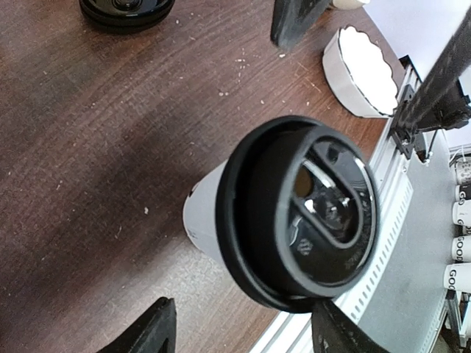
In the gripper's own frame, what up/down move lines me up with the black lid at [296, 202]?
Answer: 4.5 centimeters up
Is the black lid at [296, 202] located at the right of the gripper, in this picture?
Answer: Yes
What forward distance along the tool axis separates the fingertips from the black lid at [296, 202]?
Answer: About 1.4 centimeters
